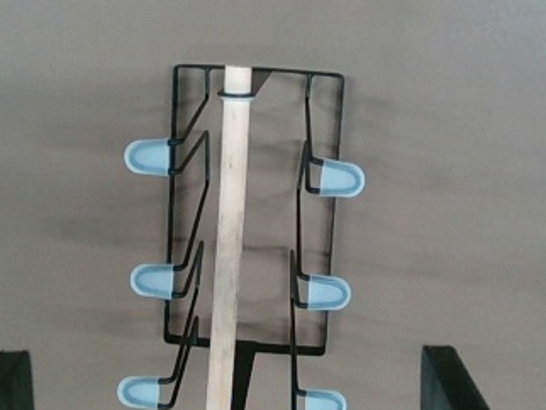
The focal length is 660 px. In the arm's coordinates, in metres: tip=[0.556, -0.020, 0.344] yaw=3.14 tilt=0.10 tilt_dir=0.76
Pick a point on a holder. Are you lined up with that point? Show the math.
Holder: pixel (226, 393)
Going straight down, the gripper lands at: (290, 121)
Error right in the picture ≈ -0.030 m
Error up in the picture ≈ -0.120 m
Picture right, in the arm's axes = (cos(yaw), sin(yaw)) = (cos(3.14), sin(3.14)) = (-1.000, 0.002)
Picture up, in the arm's axes = (-sin(yaw), cos(yaw)) = (-0.002, -1.000)
Move = error right × picture right + error up × picture up = -0.030 × (-1.000, 0.002) + (-0.120) × (-0.002, -1.000) = (0.030, 0.120) m
New position = tip + move = (0.556, -0.020) + (0.030, 0.120) = (0.586, 0.100) m
Length of the move = √(0.030² + 0.120²) = 0.124 m
Lined up (within 0.02 m)? 0.124 ≥ 0.02, so no
